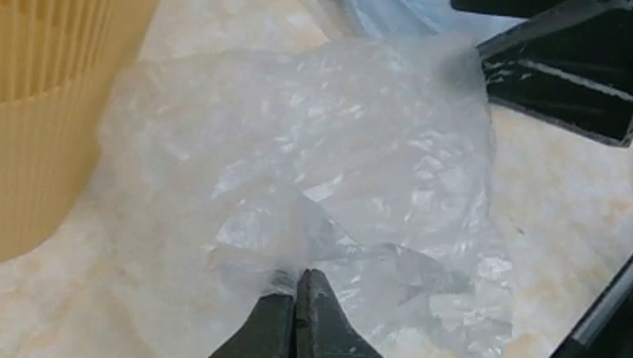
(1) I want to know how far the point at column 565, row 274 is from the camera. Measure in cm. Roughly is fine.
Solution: Approx. 60 cm.
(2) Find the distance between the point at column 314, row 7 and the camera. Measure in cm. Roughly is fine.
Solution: Approx. 65 cm.
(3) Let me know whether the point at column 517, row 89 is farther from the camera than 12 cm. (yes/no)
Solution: Yes.
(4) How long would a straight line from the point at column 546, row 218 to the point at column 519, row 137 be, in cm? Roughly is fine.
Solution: Approx. 8 cm.
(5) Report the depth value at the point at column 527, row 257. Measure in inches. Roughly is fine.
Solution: Approx. 23 in.
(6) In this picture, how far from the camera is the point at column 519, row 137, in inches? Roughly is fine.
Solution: Approx. 26 in.
